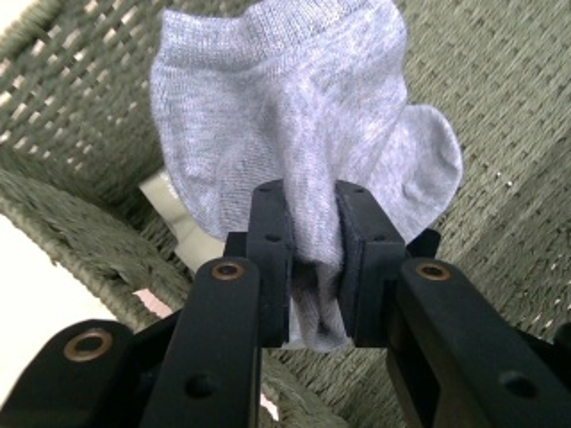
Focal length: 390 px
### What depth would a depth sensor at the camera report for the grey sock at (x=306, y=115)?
It's 0.096 m away.

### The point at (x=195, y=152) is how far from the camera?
Somewhere near 0.119 m.

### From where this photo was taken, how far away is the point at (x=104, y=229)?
0.187 m, roughly.

